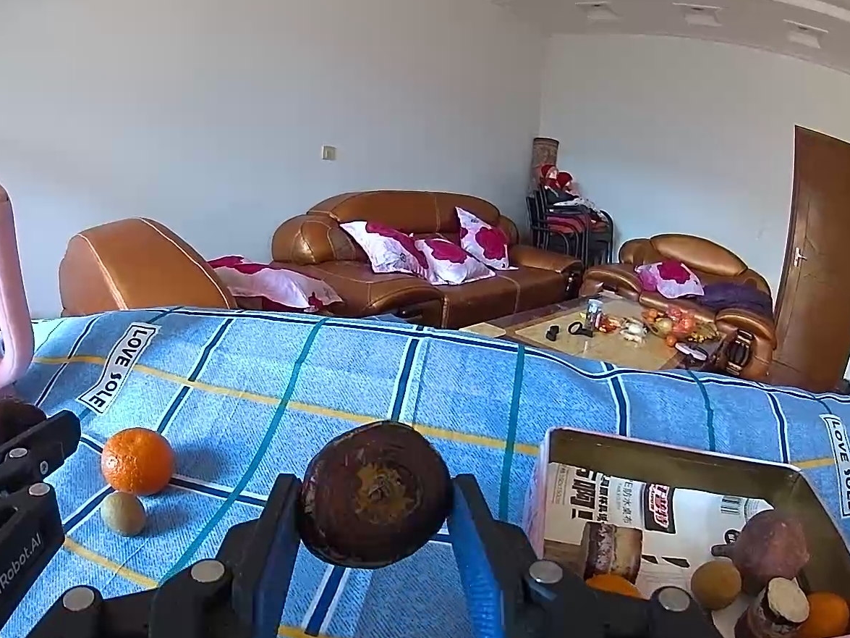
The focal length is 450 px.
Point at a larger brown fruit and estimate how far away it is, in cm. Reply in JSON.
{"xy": [376, 504], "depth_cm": 10.5}
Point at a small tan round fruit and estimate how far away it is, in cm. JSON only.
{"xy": [716, 586], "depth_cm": 15.5}
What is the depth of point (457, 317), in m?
2.24
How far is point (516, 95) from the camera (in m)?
3.50
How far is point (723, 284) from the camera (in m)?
2.54
